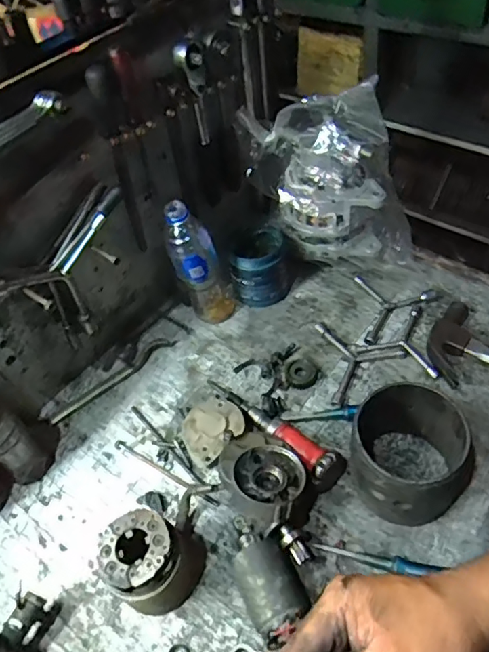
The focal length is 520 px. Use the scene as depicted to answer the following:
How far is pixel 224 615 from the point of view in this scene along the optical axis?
56.9 cm

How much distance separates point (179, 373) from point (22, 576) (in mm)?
310

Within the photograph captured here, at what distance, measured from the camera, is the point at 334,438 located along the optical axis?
676 mm

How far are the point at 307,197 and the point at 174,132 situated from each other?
0.681 ft

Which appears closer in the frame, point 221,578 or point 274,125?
point 221,578

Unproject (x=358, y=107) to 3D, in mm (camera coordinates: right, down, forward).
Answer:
(148, -284, 663)

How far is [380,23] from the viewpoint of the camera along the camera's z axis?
1274mm

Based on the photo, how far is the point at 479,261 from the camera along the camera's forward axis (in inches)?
64.04

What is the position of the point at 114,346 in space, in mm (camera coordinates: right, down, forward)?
(-202, 31, 825)

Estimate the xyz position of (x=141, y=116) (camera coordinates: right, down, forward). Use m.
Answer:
(-0.125, -0.254, 0.633)

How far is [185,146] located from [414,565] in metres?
0.58

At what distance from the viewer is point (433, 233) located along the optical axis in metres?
1.67

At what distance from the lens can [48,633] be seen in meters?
0.58

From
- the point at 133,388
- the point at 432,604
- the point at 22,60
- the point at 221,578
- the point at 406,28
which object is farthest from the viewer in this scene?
the point at 406,28

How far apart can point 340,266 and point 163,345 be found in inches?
12.04

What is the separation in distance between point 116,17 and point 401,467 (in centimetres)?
60.9

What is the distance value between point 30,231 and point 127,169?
14.4cm

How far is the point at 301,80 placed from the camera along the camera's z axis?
5.197ft

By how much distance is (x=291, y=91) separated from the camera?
1615 mm

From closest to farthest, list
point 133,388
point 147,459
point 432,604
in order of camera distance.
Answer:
1. point 432,604
2. point 147,459
3. point 133,388

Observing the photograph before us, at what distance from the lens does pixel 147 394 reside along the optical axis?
29.84 inches

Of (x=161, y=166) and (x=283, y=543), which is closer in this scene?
(x=283, y=543)

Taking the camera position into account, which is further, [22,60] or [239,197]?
[239,197]
